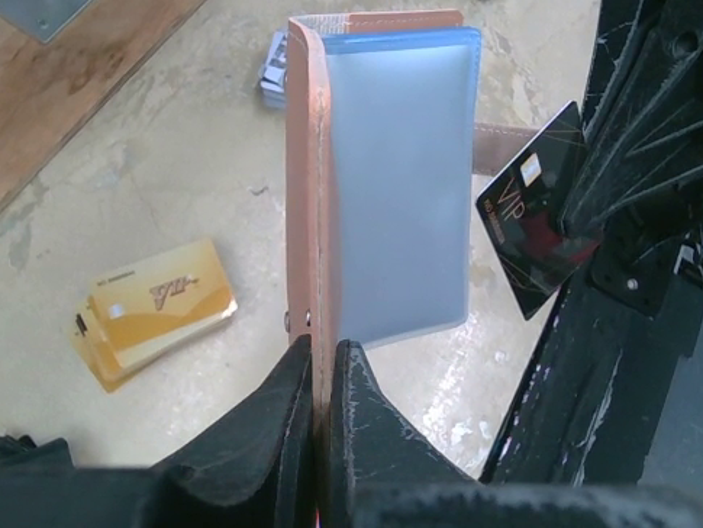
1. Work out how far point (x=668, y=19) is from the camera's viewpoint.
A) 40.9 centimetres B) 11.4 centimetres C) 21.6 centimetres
C) 21.6 centimetres
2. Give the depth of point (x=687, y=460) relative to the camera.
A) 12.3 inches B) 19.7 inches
B) 19.7 inches
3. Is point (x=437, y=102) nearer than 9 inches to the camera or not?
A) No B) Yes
B) Yes
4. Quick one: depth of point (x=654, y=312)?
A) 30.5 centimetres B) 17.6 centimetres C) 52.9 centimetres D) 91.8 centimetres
C) 52.9 centimetres
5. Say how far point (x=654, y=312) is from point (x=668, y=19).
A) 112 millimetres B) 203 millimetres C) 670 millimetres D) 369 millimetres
D) 369 millimetres
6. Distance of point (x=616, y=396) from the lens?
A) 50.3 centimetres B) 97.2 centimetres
A) 50.3 centimetres
